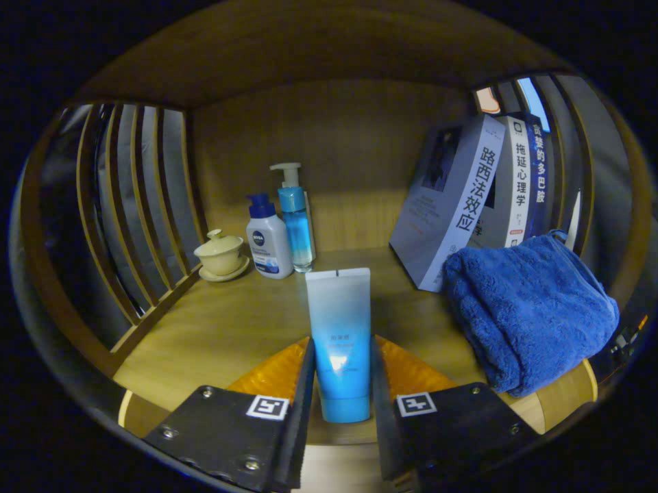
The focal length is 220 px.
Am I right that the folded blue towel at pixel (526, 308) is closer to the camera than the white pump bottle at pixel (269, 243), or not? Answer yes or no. Yes
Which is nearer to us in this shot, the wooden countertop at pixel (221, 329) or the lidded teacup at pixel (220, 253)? The wooden countertop
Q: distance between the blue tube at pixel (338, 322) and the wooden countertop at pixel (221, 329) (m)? 0.17 m
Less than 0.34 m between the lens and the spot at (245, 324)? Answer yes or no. Yes
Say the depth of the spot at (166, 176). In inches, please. 11 in
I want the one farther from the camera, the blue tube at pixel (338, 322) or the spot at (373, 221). The spot at (373, 221)
